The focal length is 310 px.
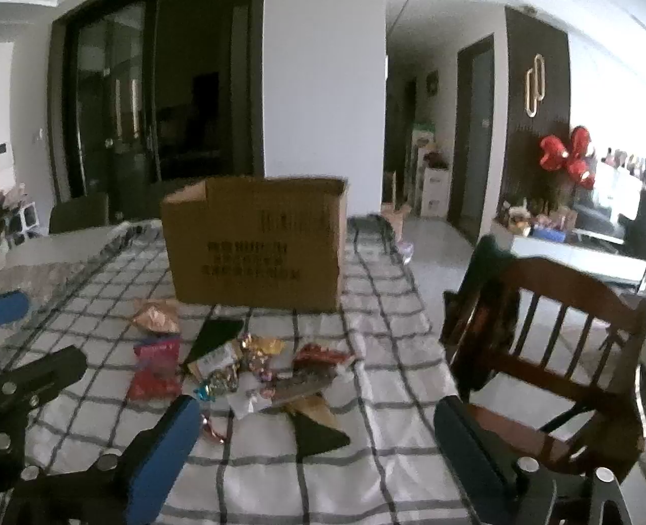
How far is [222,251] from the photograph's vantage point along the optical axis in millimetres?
373

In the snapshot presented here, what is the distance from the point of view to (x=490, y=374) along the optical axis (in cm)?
50.1

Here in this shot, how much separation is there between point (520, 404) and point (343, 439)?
127.8 centimetres

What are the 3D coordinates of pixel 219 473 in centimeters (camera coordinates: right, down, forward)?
(-7.9, 15.6, 18.7)

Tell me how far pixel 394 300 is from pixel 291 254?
0.160m

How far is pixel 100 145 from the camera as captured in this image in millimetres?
1576

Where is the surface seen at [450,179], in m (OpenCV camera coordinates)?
(1.478, -1.003, 3.375)

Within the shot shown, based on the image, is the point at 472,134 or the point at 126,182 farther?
the point at 472,134

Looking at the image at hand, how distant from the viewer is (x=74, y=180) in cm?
162.8

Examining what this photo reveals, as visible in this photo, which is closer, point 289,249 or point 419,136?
point 289,249

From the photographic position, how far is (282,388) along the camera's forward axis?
0.838 feet

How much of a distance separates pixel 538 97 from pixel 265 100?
6.779ft

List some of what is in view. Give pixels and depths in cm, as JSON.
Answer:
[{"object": "black triangular packet", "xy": [318, 435], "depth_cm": 22.4}, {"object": "wooden chair", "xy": [562, 344], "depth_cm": 142.4}]

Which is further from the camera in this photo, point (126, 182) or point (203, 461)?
point (126, 182)

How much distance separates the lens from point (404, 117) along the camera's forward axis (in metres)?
3.960

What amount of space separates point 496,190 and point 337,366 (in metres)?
2.552

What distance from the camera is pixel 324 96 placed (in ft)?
4.534

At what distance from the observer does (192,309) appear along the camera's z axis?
40.3cm
